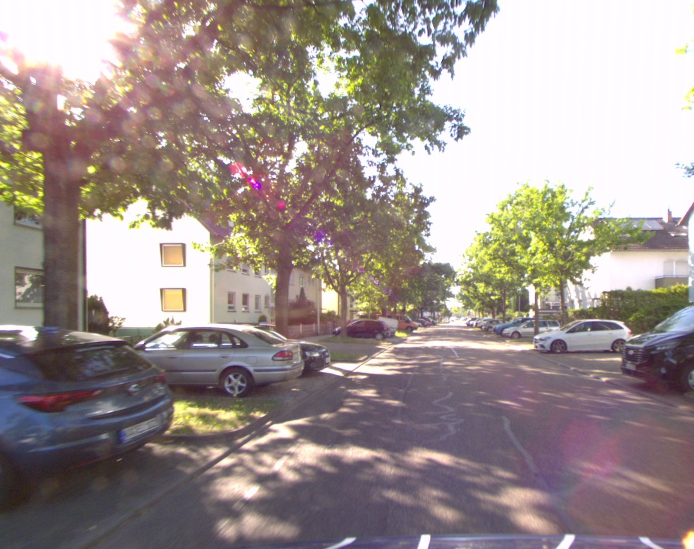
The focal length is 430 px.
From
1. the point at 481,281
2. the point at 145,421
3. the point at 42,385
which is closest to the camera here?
the point at 42,385

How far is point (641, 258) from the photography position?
30137 millimetres

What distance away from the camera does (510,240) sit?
26.5m

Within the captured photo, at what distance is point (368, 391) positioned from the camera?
9.71 metres

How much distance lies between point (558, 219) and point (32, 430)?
20.6 metres

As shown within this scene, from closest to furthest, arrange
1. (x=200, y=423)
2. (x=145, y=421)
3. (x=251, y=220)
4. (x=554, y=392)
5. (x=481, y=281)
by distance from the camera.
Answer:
(x=145, y=421) < (x=200, y=423) < (x=554, y=392) < (x=251, y=220) < (x=481, y=281)

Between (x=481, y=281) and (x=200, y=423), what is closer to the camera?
(x=200, y=423)

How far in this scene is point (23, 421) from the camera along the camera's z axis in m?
3.78

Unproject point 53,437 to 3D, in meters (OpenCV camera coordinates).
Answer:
(-2.30, 1.34, 3.83)

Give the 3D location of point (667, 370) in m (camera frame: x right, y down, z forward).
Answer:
(6.48, 1.89, 7.42)

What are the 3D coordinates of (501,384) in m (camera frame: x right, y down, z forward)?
(3.84, 2.70, 9.77)

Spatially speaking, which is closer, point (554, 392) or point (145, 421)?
point (145, 421)

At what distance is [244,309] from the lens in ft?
109

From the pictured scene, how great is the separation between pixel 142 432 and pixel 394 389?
247 inches

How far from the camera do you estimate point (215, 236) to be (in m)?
29.1

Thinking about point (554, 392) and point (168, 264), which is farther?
point (168, 264)

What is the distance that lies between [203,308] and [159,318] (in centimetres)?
290

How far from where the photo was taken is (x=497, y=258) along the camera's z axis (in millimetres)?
26255

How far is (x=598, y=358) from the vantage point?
1585 centimetres

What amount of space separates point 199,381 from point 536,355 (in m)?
14.4

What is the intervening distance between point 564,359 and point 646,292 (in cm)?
1394

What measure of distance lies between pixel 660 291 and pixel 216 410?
1105 inches

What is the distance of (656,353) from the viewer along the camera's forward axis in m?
7.73
